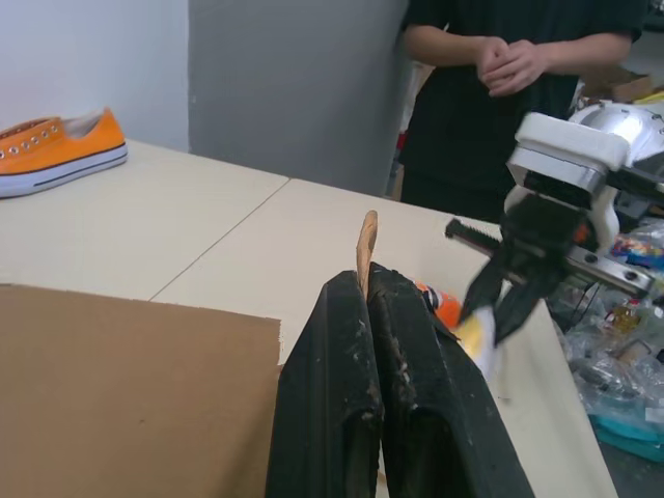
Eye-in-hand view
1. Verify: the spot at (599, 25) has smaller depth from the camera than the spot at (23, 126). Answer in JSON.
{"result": false}
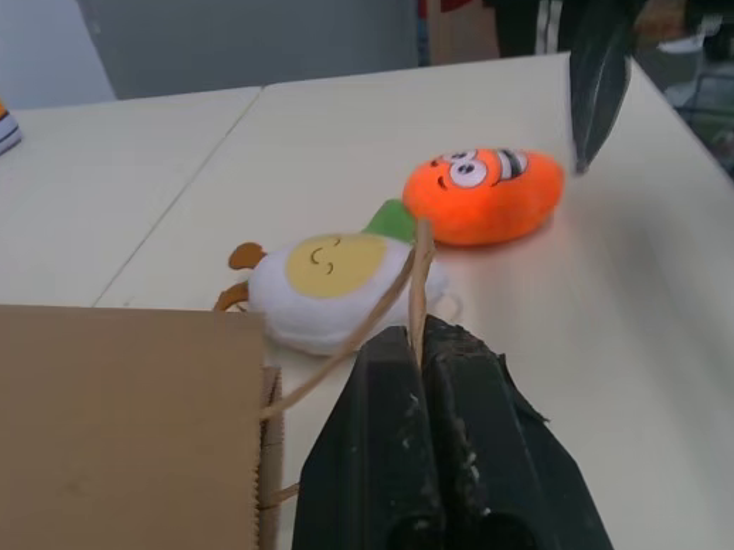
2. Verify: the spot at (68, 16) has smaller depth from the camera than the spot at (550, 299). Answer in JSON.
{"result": false}
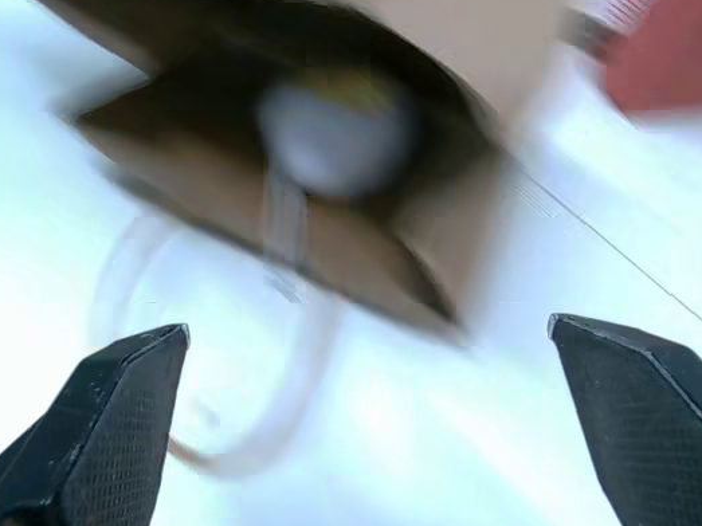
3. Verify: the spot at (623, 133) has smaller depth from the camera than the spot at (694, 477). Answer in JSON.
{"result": false}
